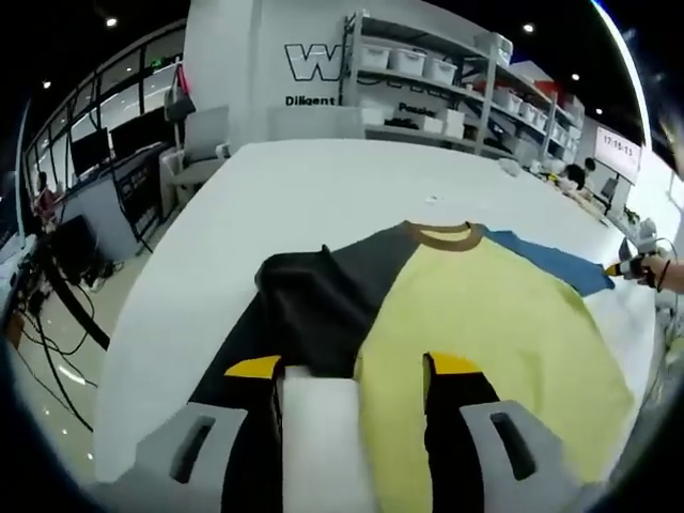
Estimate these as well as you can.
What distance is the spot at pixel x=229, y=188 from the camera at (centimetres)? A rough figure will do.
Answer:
41cm.
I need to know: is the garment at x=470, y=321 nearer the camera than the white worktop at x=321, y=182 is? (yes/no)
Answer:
Yes.
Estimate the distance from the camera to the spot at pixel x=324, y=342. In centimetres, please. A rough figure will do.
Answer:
17cm.
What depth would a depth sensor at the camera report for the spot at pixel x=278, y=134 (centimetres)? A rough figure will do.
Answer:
85cm.
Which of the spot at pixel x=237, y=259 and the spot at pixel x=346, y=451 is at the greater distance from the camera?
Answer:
The spot at pixel x=237, y=259.
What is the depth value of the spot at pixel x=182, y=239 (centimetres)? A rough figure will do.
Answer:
27cm.
